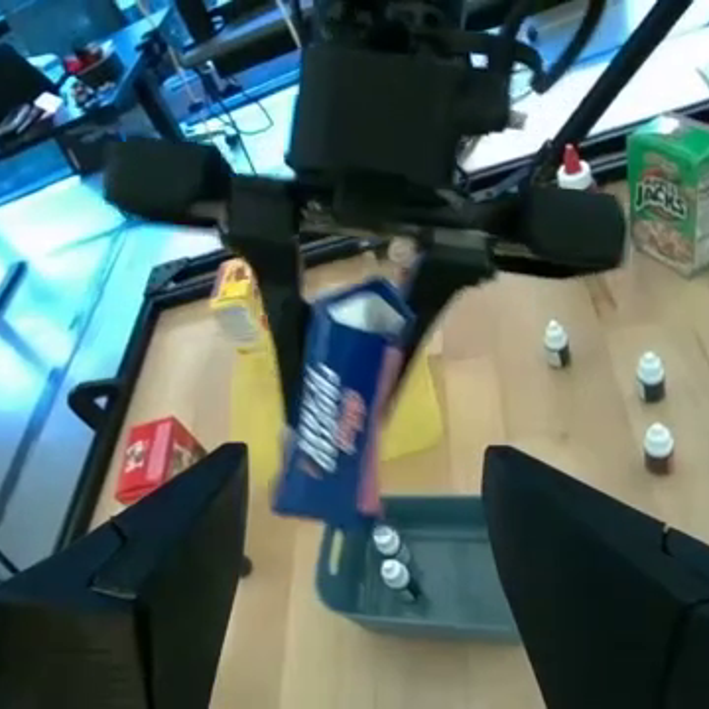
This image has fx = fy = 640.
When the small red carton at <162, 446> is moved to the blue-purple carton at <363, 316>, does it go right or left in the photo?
right
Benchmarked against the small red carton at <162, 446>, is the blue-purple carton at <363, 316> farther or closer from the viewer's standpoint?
closer
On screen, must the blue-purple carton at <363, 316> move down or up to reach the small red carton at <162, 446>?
down
